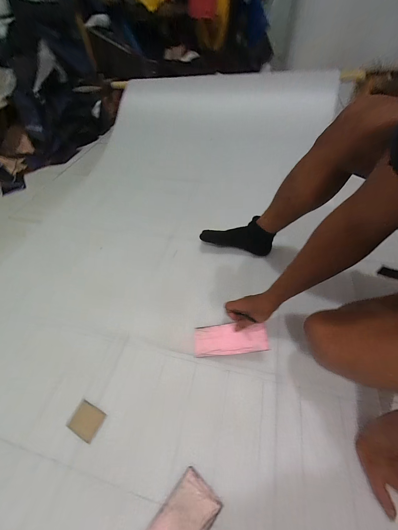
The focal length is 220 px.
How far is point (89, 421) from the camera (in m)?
0.49
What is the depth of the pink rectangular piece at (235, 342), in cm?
54.9
